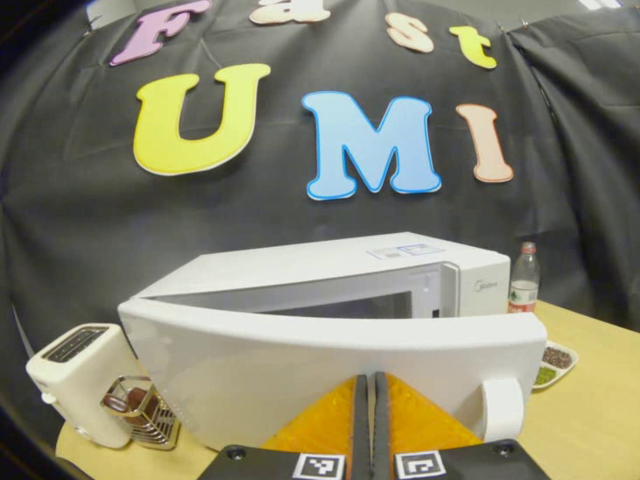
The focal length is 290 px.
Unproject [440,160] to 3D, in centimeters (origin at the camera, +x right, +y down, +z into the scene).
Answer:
(33.6, -26.2, 71.6)

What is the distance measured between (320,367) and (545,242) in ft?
3.31

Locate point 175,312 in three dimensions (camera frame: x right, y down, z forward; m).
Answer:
(-0.114, 0.061, 0.190)

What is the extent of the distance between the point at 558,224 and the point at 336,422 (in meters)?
1.12

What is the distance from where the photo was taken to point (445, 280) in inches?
11.39

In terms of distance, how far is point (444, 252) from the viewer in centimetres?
33.3

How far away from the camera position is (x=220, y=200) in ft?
1.98

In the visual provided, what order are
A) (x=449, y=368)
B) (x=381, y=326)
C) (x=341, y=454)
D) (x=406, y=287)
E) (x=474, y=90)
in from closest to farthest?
(x=341, y=454) → (x=449, y=368) → (x=381, y=326) → (x=406, y=287) → (x=474, y=90)

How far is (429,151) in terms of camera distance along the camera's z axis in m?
0.71

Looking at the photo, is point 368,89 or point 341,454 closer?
point 341,454

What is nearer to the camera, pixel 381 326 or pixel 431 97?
pixel 381 326

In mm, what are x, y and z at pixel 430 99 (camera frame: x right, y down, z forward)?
(319, -501, 716)

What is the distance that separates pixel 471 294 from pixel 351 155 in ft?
1.67

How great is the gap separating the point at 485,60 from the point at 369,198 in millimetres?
927

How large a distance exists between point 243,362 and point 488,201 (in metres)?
0.84

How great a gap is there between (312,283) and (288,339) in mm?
130

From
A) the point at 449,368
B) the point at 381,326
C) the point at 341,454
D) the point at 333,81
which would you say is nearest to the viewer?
the point at 341,454

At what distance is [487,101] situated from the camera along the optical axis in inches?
30.36

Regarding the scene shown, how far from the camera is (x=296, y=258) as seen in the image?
15.65 inches

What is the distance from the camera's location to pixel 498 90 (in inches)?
31.07

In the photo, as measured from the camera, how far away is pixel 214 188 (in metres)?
0.60

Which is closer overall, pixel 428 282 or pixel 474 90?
pixel 428 282

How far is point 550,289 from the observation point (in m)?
0.75
